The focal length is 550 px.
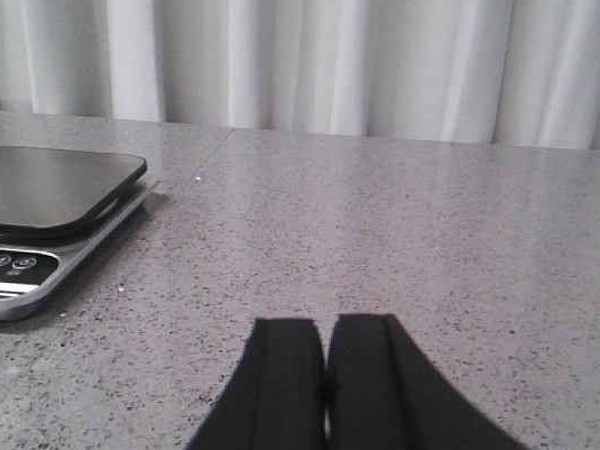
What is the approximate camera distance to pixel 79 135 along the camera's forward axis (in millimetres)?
631

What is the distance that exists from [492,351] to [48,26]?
639 mm

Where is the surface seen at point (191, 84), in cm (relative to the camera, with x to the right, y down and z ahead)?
(-14.0, -18.1, 71.2)

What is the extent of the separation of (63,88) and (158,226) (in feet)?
1.306

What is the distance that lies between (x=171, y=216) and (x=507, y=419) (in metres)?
0.284

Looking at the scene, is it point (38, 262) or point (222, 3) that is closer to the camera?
point (38, 262)

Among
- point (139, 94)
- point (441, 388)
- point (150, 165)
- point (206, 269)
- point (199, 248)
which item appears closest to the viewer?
point (441, 388)

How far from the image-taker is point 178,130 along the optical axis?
67.5cm

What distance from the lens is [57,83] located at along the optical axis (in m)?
0.709

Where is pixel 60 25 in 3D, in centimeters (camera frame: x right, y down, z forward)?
(-29.4, -24.5, 68.3)

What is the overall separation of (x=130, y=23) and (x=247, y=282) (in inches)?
17.99

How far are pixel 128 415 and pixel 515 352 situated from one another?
193 millimetres

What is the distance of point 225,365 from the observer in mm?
273

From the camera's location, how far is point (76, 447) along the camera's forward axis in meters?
0.224

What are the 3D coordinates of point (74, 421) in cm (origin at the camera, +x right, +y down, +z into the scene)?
(-9.4, 8.1, 23.7)

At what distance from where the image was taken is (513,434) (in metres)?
0.239

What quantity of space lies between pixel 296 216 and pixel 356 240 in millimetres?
61

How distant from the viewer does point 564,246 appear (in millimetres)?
418

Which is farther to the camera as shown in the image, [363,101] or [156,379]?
[363,101]

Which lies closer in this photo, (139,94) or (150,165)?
(150,165)

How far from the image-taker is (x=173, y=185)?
497mm

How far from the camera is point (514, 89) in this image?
668 millimetres

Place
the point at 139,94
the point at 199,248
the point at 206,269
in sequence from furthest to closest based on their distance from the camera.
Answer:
the point at 139,94
the point at 199,248
the point at 206,269
